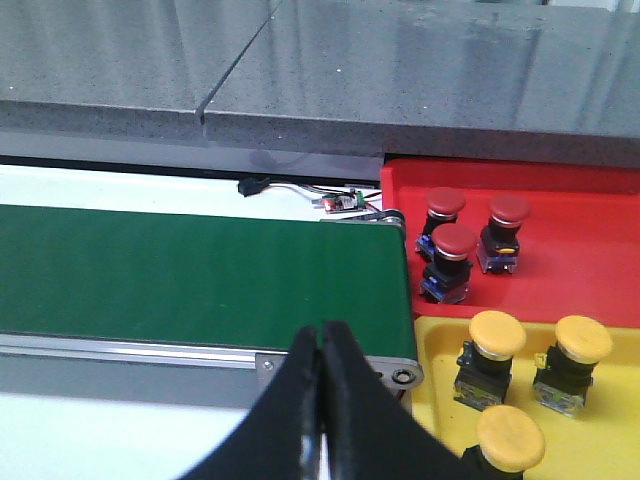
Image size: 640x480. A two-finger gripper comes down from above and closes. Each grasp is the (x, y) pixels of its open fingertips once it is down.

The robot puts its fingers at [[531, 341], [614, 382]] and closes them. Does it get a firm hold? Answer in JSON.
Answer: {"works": true}

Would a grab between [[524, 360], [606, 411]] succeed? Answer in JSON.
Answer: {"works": false, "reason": "slips"}

